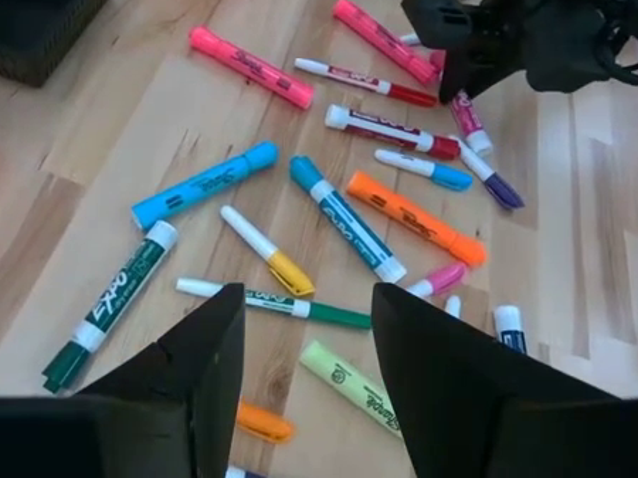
Give the lateral move that would center the gripper on the green marker at (90, 335). Answer in inches. A rough figure will do. Reply in plain English.
Answer: Should be 5 in left.
relative position of the black basket at (10, 14) wrt fingertips in gripper coords
Answer in inches. A rough figure will do. Reply in plain English.
Answer: 9 in left, 4 in up and 13 in forward to reach the black basket at (10, 14).
